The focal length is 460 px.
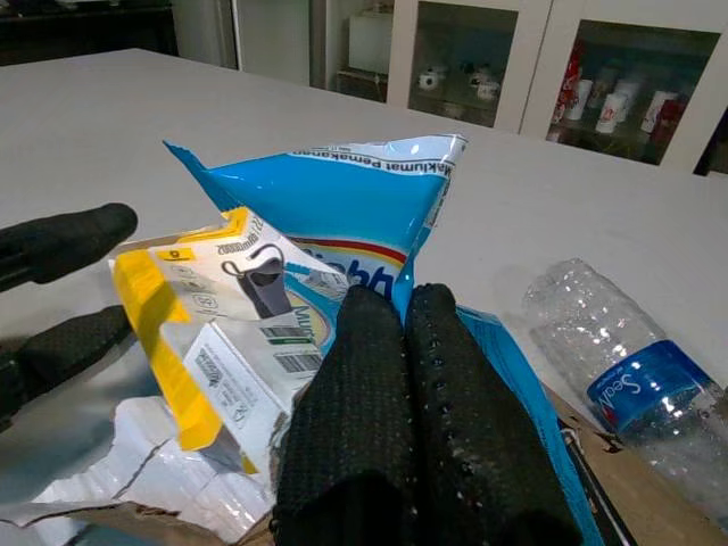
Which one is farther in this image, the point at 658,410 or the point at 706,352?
the point at 706,352

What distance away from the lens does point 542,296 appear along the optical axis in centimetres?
25.2

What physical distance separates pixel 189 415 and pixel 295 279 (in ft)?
0.233

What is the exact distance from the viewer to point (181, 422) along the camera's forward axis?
18.4 cm

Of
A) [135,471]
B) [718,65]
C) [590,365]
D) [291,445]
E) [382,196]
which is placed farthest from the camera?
[718,65]

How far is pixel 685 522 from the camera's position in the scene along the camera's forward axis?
15.6 centimetres

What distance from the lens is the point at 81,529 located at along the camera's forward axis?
172 millimetres

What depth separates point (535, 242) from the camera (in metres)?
0.372

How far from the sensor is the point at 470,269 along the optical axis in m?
0.336

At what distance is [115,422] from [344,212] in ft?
0.527

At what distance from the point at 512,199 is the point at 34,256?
382mm

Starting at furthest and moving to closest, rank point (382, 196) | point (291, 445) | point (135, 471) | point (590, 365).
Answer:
point (590, 365), point (135, 471), point (382, 196), point (291, 445)

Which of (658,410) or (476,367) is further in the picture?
(658,410)

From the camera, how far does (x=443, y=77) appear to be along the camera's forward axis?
1.217 metres

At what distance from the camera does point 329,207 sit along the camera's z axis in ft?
0.323

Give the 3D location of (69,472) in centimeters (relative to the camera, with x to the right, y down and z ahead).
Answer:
(-12.4, 8.8, 19.3)

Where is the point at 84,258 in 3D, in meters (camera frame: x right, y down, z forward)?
(-0.121, -0.003, 0.198)

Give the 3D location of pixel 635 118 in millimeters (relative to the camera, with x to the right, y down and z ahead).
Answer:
(632, -339, 1048)

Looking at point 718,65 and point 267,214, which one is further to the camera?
point 718,65

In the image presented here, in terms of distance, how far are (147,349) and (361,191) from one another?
6.59 inches

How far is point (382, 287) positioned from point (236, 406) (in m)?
0.084

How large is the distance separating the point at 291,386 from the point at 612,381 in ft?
0.492

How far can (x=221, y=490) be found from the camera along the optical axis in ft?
0.559
